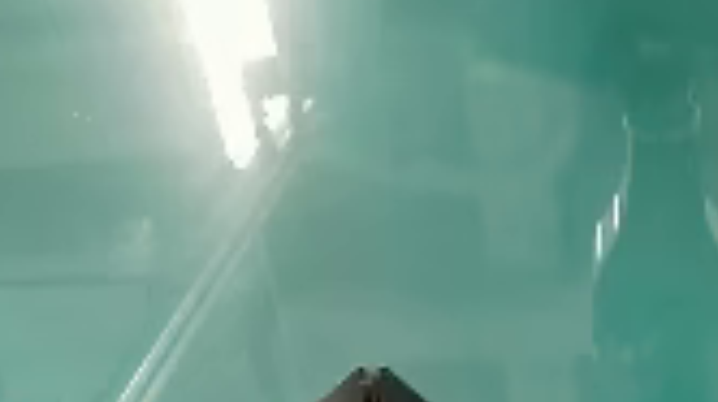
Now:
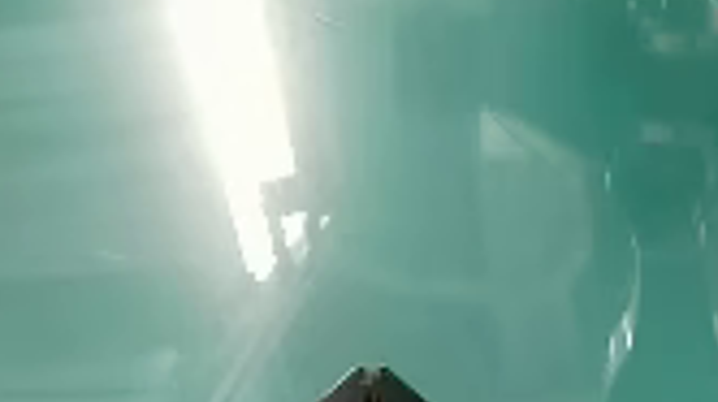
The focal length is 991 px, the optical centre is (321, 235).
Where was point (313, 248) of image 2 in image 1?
[296, 132]
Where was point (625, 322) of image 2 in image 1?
[615, 206]
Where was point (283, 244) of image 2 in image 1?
[265, 127]
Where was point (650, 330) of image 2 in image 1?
[635, 220]
